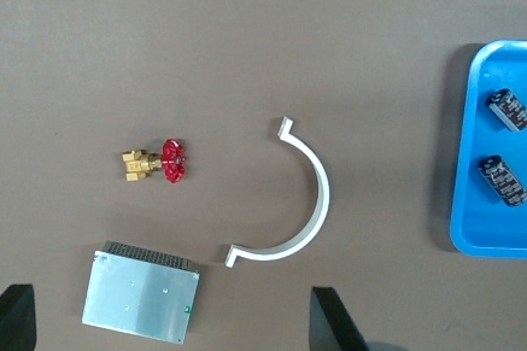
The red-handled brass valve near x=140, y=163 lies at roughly 560mm from the camera.
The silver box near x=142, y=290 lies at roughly 568mm from the camera.
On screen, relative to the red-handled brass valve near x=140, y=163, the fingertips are lower.
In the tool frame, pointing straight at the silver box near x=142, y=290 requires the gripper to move down.
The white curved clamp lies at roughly 574mm from the camera.
